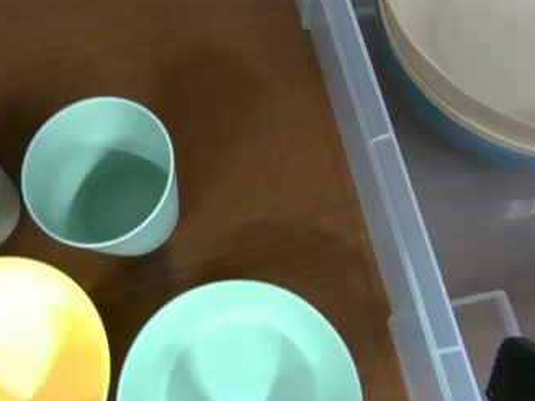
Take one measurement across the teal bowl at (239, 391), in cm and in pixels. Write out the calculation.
Actual size: about 12.0 cm
Edges: (121, 377), (357, 377)
Apparent size = 357 - 121 = 236 px
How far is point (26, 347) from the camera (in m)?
0.312
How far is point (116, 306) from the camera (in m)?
0.322
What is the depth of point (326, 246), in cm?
32.9
